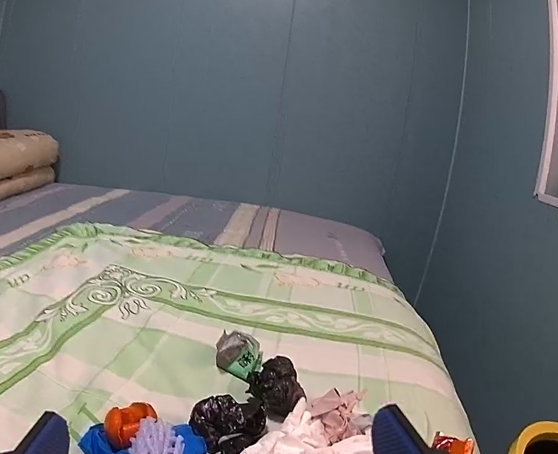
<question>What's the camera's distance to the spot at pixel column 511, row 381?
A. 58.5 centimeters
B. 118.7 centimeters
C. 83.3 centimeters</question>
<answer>C</answer>
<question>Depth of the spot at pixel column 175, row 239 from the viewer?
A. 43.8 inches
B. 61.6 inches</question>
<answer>A</answer>
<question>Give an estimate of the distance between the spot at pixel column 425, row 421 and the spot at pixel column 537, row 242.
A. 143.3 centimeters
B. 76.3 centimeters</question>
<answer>B</answer>
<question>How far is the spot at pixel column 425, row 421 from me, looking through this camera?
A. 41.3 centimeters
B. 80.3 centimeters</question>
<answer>A</answer>
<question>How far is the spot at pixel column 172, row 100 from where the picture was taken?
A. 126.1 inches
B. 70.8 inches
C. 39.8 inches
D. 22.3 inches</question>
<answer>B</answer>
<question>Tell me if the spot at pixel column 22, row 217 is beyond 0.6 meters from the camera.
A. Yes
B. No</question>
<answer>A</answer>
